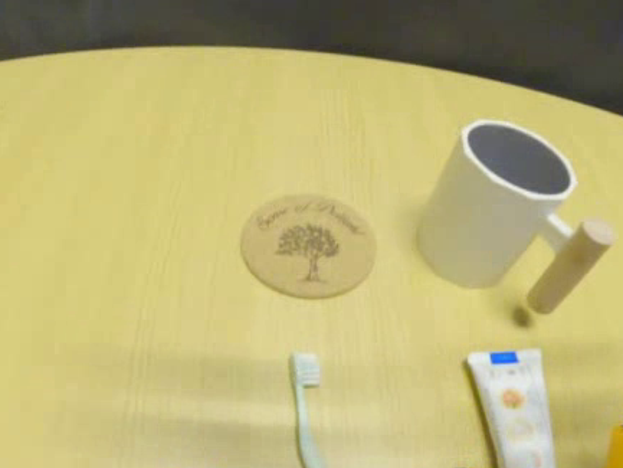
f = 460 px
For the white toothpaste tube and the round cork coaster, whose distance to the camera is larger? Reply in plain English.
Depth comparison of the white toothpaste tube and the round cork coaster: the farther is the round cork coaster.

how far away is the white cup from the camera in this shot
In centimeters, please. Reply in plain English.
From the lens, the white cup is about 24.5 cm away.

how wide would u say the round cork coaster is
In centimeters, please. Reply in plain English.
The round cork coaster is approximately 9.8 cm in width.

